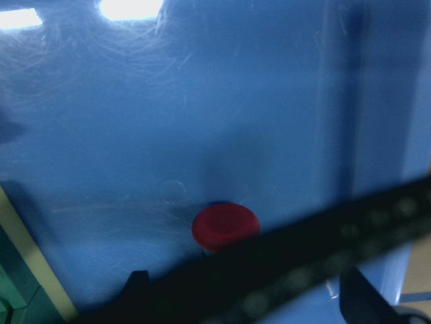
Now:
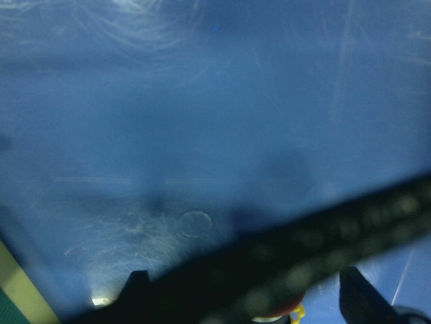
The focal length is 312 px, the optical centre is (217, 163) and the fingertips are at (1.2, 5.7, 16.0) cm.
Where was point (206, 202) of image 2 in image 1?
[179, 172]
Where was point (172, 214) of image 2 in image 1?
[152, 183]
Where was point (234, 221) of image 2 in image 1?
[201, 184]
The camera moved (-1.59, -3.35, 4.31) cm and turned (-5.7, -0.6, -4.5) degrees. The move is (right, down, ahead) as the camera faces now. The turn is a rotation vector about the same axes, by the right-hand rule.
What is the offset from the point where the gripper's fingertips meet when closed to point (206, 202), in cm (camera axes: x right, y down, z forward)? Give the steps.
In image 1: (179, 172)
Lens distortion: small
With the camera's turn undone = (179, 172) rotated by (5.7, 0.6, 4.5) degrees = (183, 138)
Shift in y = 138 - 202 = -64 px
Pixels from centre = 138 - 163 = -25 px
Depth = (focal length * move down - pixels from centre * move ahead) / shift = (312 * (-3.35) - (-25) * 4.31) / (-64) = (-1045.2 - (-107.75)) / (-64) = -937.45 / (-64) = 14.6 cm
Right of the camera = (x - centre x) * depth / focal length = (206 - 217) * 14.6 / 312 = -0.5 cm
Down from the camera = (y - centre y) * depth / focal length = (202 - 163) * 14.6 / 312 = 1.8 cm
Offset = (right, down, depth) - fingertips = (-0.5, 1.8, 14.6) - (1.2, 5.7, 16.0) = (-1.7, -3.9, -1.4) cm
Between the fingers? no
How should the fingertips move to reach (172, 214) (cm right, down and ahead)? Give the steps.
In image 1: (152, 183)
Lens distortion: small
With the camera's turn undone = (152, 183) rotated by (5.7, 0.6, 4.5) degrees = (155, 147)
Shift in y = 147 - 214 = -67 px
Pixels from centre = 147 - 163 = -16 px
Depth = (focal length * move down - pixels from centre * move ahead) / shift = (312 * (-3.35) - (-16) * 4.31) / (-67) = (-1045.2 - (-68.96)) / (-67) = -976.24 / (-67) = 14.6 cm
Right of the camera = (x - centre x) * depth / focal length = (172 - 217) * 14.6 / 312 = -2.1 cm
Down from the camera = (y - centre y) * depth / focal length = (214 - 163) * 14.6 / 312 = 2.4 cm
Offset = (right, down, depth) - fingertips = (-2.1, 2.4, 14.6) - (1.2, 5.7, 16.0) = (-3.3, -3.3, -1.4) cm
Between the fingers? no
